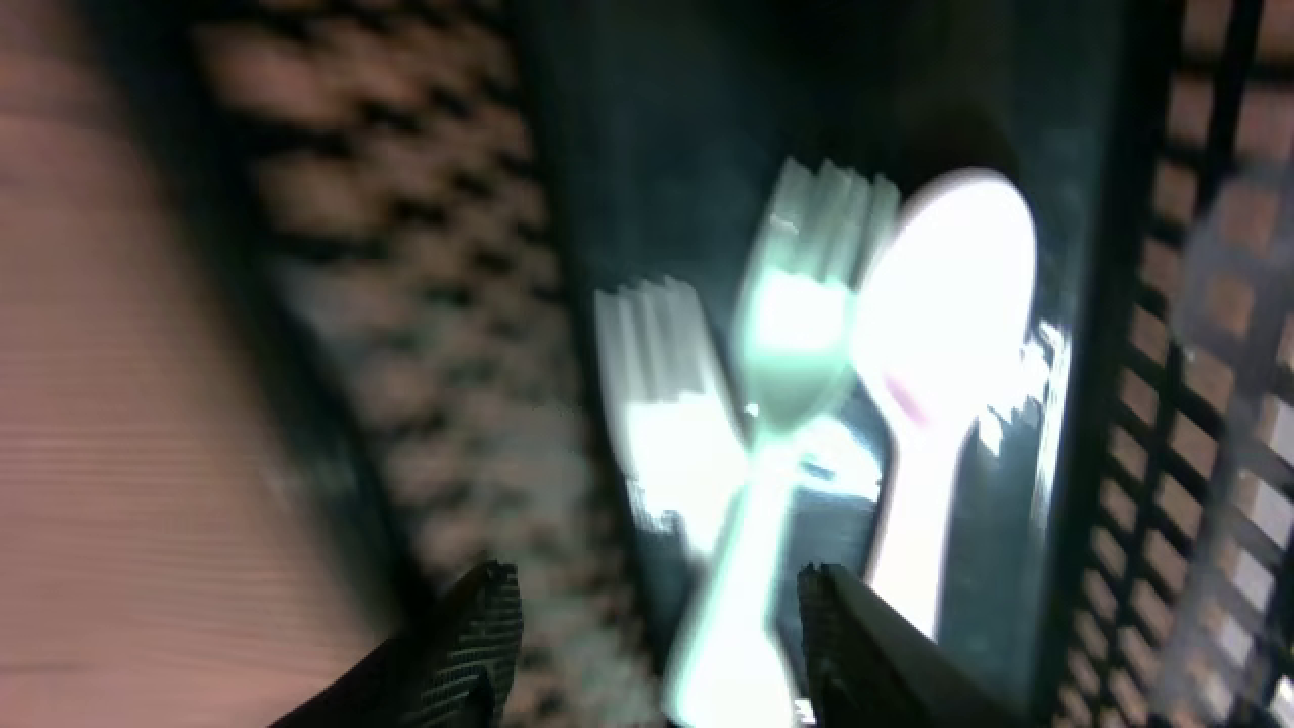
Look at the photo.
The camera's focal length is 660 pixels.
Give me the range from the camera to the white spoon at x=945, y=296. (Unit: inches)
5.3 in

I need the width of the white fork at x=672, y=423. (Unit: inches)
1.2 in

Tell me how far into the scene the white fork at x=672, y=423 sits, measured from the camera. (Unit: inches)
6.4 in

